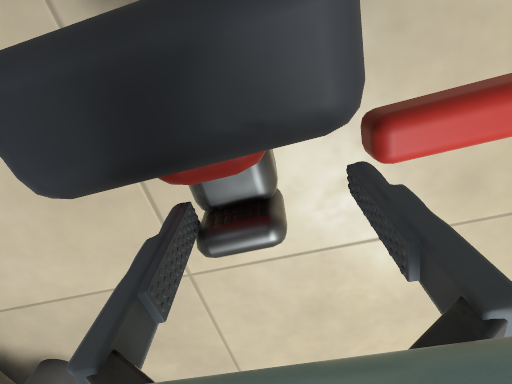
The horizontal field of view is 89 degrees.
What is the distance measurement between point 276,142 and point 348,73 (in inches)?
1.03

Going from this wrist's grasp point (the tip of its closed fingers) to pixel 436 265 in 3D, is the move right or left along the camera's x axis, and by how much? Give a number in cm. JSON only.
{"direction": "right", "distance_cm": 3.9}

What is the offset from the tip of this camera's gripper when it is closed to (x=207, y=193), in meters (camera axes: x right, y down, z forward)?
(-0.033, -0.001, 0.003)

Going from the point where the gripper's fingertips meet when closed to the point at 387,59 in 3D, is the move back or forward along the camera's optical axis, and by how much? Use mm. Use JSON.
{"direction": "forward", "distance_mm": 167}

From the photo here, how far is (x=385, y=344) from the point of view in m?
0.547

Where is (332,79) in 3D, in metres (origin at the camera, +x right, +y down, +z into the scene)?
(0.020, -0.029, 0.066)

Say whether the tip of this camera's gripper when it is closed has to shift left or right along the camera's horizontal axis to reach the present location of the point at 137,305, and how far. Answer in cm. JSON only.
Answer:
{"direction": "left", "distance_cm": 4.5}

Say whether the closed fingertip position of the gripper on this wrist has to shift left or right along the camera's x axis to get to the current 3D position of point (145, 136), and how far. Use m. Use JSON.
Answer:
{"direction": "left", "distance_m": 0.038}

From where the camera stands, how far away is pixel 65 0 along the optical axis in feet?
0.924

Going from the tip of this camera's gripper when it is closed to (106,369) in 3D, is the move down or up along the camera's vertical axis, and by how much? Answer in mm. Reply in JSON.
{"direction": "down", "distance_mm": 42}

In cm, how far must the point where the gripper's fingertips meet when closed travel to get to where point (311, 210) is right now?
27.6

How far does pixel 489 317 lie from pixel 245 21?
8.2 cm

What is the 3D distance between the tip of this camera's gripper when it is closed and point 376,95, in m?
0.263

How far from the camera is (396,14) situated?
0.923 feet

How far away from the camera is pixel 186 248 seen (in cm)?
11.9

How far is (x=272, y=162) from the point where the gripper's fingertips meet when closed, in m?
0.019

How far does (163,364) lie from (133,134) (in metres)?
0.692

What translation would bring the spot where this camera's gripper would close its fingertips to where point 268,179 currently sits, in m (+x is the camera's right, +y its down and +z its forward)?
(0.000, -0.009, 0.002)

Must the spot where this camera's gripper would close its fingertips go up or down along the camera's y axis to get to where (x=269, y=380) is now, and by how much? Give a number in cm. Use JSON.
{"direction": "down", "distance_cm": 2.5}

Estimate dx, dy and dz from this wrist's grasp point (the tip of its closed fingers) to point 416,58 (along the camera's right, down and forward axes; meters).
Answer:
(0.179, -0.157, 0.166)
